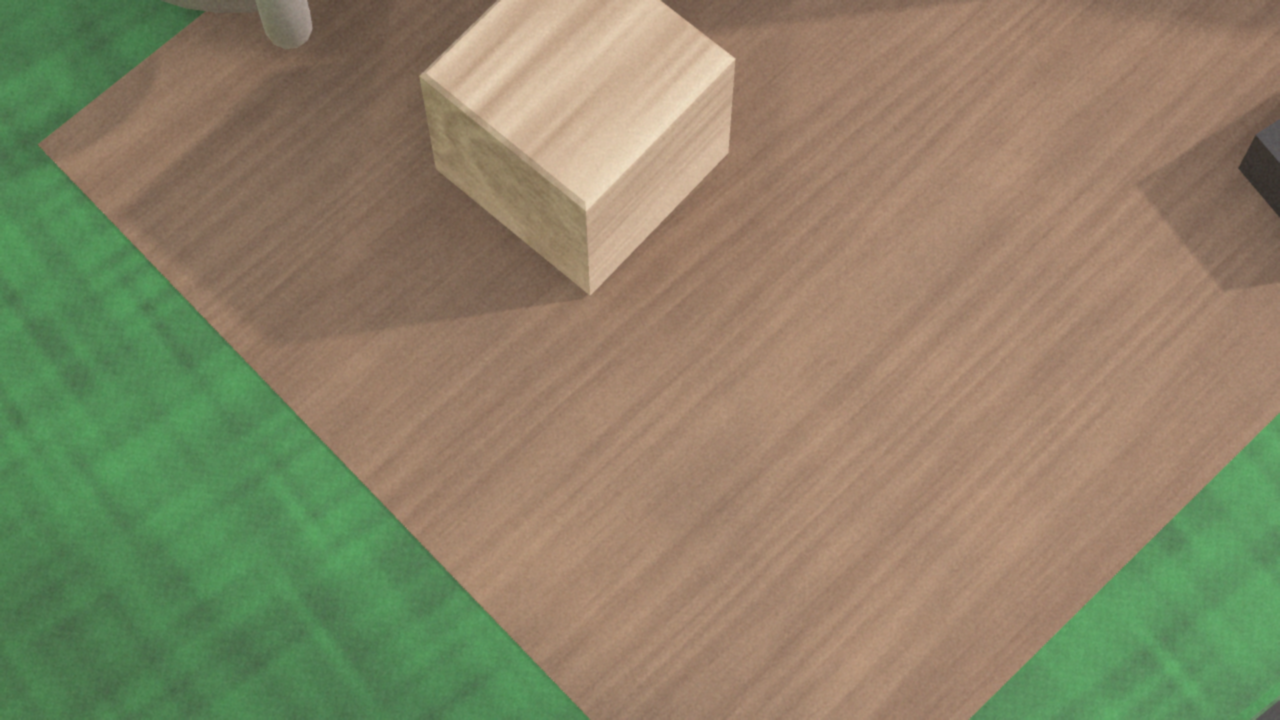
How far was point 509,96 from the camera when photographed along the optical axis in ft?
1.621

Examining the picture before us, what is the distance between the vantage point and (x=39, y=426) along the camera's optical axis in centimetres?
51.7

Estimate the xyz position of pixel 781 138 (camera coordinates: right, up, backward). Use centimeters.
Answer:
(3.1, 4.9, -54.1)

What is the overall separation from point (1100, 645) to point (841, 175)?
117 millimetres

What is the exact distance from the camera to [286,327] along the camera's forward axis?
525 mm

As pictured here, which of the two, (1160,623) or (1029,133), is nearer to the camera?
(1160,623)

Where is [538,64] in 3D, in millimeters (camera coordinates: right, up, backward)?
(-21, 60, -497)

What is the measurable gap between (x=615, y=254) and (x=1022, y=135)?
0.316 feet

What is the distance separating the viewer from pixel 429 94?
0.501 m

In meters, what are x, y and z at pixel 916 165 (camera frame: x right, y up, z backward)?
(0.061, 0.043, -0.539)

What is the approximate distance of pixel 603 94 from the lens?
1.621ft

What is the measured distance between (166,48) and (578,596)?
159 mm

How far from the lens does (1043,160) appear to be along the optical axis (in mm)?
539

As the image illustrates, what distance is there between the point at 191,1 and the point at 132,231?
0.056 metres

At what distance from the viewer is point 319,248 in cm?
53.2

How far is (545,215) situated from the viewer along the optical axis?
0.507 metres

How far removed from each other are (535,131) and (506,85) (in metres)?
0.012

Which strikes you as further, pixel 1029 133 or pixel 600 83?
pixel 1029 133

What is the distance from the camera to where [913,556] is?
506 mm

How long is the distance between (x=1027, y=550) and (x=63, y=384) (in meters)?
0.207
